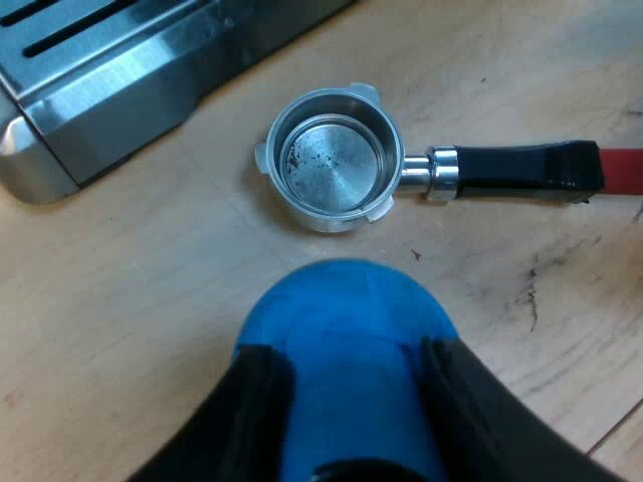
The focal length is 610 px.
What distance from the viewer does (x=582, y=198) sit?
30.0 cm

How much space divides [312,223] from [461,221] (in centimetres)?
8.4

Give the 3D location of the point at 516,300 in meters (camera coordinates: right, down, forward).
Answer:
(0.092, 0.022, 0.301)

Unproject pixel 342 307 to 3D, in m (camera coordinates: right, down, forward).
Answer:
(0.002, 0.010, 0.119)

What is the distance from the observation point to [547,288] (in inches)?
12.00

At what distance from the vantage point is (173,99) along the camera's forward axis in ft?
0.856

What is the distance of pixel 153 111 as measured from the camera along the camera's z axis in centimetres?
25.8

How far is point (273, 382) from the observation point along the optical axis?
0.335 ft

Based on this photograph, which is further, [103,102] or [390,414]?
[103,102]

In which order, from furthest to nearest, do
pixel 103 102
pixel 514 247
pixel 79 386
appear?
1. pixel 514 247
2. pixel 79 386
3. pixel 103 102

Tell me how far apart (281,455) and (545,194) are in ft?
0.802

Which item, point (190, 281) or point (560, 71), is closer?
point (190, 281)

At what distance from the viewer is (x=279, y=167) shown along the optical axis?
0.884 feet

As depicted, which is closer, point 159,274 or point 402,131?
point 159,274

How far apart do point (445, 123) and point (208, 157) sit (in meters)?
0.123

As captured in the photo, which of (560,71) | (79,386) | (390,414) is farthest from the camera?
(560,71)

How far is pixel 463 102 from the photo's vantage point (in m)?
0.321

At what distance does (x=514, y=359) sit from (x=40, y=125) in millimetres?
229

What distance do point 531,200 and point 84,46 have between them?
0.718 feet

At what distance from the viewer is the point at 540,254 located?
308 mm

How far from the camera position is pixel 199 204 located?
0.935 feet

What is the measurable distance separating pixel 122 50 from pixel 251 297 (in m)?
0.116

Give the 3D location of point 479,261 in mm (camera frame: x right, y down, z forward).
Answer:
(74, 3, 302)
